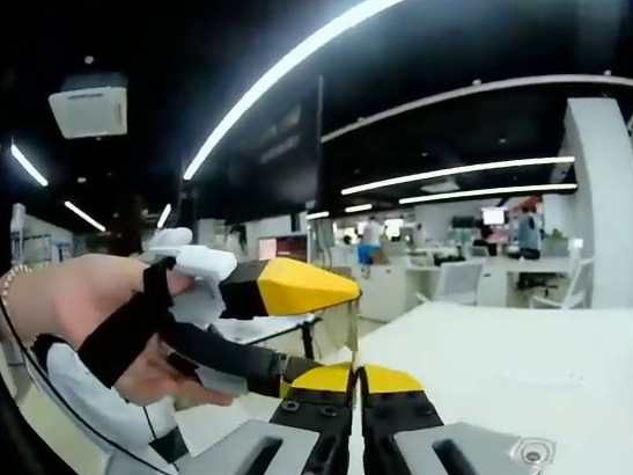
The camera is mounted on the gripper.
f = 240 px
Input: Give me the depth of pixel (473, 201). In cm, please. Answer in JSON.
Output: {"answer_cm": 447.0}
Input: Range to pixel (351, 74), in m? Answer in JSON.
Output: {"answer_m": 2.265}
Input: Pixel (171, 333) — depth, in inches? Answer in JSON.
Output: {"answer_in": 4.8}
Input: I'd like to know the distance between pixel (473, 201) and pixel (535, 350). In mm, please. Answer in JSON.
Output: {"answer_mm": 5042}
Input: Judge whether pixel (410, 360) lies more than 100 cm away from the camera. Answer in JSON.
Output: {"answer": false}
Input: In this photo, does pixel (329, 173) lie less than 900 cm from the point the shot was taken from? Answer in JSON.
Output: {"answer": true}
